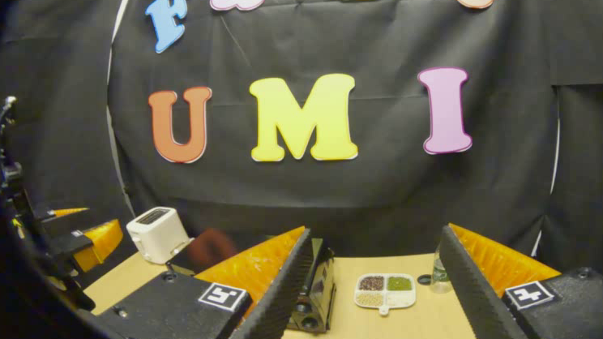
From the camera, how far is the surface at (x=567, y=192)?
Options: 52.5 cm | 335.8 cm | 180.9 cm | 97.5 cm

52.5 cm

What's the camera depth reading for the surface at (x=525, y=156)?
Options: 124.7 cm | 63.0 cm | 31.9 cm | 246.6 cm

63.0 cm

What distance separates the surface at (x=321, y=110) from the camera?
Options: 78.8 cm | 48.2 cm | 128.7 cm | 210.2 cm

78.8 cm

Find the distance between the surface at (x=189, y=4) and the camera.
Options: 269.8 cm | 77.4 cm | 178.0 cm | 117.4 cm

77.4 cm

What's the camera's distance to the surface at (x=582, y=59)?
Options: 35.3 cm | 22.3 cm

35.3 cm

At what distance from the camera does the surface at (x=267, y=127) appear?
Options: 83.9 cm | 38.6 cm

83.9 cm

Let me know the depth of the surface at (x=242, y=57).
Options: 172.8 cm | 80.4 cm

80.4 cm

